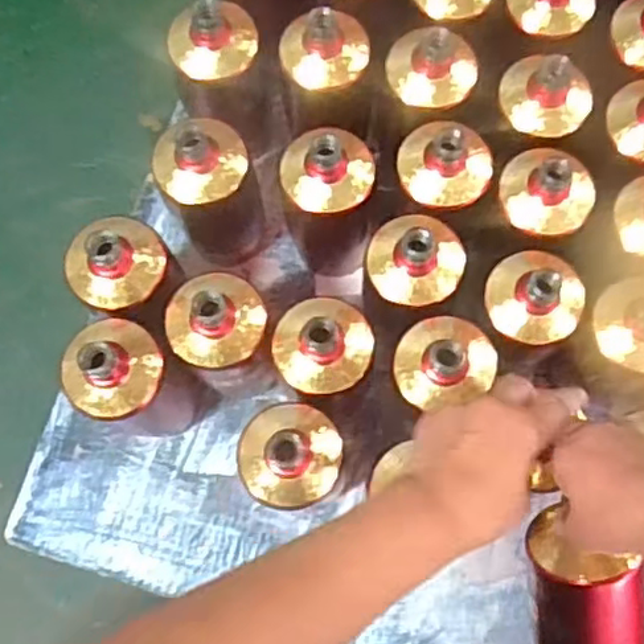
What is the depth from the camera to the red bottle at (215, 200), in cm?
69.0
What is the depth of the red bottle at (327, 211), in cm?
70.8
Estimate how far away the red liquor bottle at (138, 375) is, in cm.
64.5
